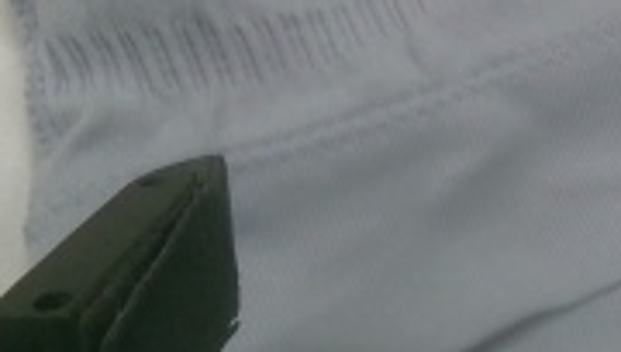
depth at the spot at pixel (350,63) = 174 mm
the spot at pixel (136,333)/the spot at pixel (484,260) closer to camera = the spot at pixel (136,333)
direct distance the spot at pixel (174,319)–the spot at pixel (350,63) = 101 mm
